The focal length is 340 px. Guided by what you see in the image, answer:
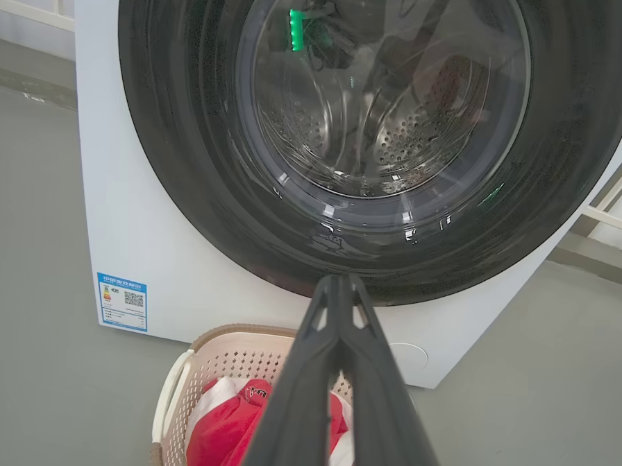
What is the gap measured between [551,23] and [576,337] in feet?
3.134

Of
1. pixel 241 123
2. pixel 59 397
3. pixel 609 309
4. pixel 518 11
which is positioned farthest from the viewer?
pixel 609 309

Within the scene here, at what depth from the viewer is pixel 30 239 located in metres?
0.690

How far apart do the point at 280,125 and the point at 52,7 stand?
1.026 metres

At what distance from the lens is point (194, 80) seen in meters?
0.315

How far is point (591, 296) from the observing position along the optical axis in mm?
1095

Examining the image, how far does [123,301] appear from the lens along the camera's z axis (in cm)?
52.1

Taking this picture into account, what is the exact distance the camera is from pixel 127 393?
50.5 centimetres

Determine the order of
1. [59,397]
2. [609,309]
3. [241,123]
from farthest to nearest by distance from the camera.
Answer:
[609,309] > [59,397] > [241,123]

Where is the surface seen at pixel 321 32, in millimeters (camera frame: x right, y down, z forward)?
(10, -196, 324)

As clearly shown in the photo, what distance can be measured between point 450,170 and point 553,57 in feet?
0.496

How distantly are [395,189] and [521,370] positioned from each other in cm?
61.0

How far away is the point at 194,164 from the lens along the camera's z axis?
349 mm

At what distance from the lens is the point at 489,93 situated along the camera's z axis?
0.329 m

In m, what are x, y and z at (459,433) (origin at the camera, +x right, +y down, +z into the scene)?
(0.257, 0.348, 0.564)

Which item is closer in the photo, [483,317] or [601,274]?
[483,317]

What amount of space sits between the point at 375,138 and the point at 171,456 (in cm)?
40.7

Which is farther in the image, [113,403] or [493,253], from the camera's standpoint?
[113,403]

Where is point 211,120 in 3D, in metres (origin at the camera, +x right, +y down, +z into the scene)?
(-0.096, -0.109, 0.338)

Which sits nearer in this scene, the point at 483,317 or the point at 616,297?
the point at 483,317

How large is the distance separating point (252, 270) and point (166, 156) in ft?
0.513

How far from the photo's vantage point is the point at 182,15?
28.1 cm

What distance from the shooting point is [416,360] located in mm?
552
